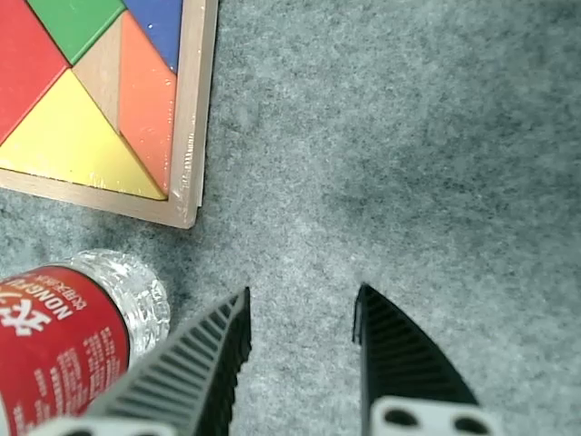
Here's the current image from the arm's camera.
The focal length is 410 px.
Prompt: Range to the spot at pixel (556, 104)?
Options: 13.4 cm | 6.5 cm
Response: 13.4 cm

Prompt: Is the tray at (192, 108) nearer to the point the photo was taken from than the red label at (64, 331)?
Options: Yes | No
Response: No

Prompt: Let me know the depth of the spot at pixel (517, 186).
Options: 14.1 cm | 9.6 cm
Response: 14.1 cm

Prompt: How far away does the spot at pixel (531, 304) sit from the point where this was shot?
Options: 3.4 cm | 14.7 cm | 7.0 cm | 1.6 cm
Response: 14.7 cm

